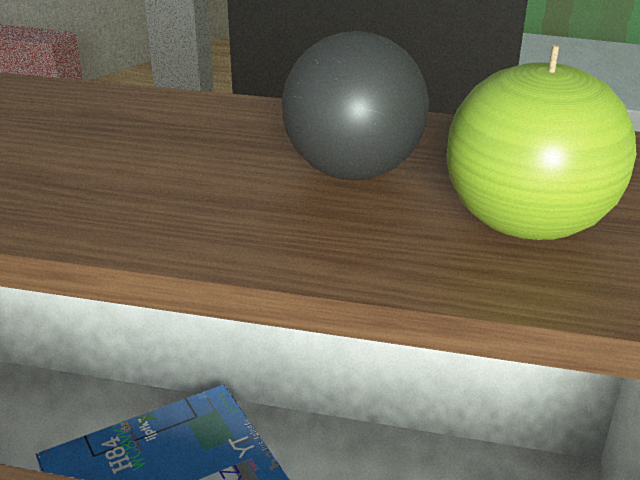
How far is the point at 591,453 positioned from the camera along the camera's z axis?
42.7cm

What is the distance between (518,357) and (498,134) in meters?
0.083

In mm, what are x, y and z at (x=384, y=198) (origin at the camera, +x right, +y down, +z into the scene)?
(29, -19, 368)

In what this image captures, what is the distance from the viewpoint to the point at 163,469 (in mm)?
382

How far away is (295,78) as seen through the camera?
353 mm

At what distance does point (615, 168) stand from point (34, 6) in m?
3.663

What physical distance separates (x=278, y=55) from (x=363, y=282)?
86.23 inches

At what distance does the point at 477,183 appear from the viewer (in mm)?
313

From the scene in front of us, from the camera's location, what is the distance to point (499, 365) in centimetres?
41.0

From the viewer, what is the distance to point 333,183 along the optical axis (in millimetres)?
379

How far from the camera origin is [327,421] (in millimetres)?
451

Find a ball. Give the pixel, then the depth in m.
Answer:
(355, 105), 0.338 m

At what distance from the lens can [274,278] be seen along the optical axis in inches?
12.37

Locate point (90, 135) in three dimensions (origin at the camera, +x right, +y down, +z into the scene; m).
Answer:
(-0.119, -0.054, 0.422)

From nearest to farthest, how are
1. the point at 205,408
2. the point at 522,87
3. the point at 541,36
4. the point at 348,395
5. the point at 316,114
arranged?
the point at 522,87 → the point at 316,114 → the point at 205,408 → the point at 348,395 → the point at 541,36

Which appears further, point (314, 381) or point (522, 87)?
point (314, 381)

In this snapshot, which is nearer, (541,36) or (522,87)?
(522,87)

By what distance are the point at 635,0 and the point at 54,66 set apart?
87.11 inches
